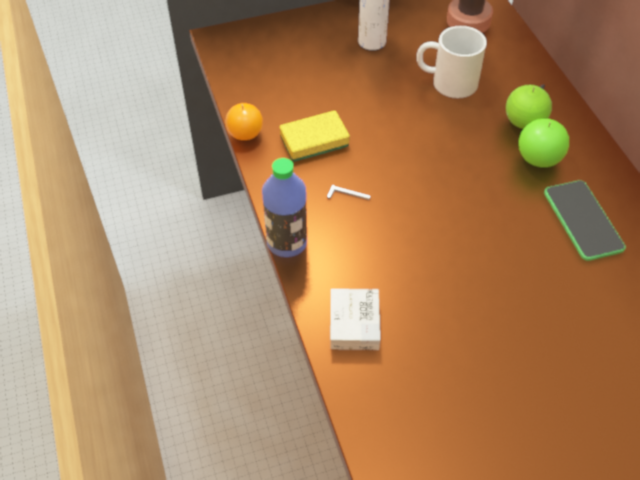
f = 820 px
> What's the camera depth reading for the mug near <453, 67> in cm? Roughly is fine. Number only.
146
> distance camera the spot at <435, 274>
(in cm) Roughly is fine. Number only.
127
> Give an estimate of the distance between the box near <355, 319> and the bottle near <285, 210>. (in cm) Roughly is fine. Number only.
19
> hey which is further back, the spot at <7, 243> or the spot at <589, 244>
spot at <7, 243>
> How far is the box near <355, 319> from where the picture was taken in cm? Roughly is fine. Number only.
119
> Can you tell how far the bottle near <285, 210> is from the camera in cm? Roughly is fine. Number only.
120
